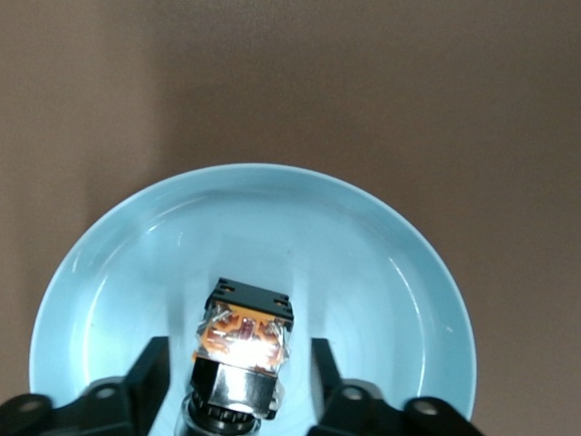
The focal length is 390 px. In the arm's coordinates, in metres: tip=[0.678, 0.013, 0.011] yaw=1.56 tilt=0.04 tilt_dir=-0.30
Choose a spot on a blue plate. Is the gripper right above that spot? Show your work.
Blue plate: at (296, 232)
Where the gripper would land: (238, 369)
Offset right in the picture ≈ 0.025 m
Offset up in the picture ≈ 0.057 m
Picture right, in the arm's axes = (cos(yaw), sin(yaw)) = (cos(1.56), sin(1.56)) = (0.011, 1.000)
Picture up, in the arm's axes = (-sin(yaw), cos(yaw)) = (-1.000, 0.011)
Move = offset right * picture right + offset up * picture up = 0.025 * (0.011, 1.000) + 0.057 * (-1.000, 0.011) = (-0.057, 0.026) m
Goal = tip + move = (0.678, 0.013) + (-0.057, 0.026) = (0.621, 0.039) m
Length of the move = sqrt((-0.057)^2 + 0.026^2) = 0.063 m
Lined up (within 0.02 m)? 0.063 >= 0.02, so no
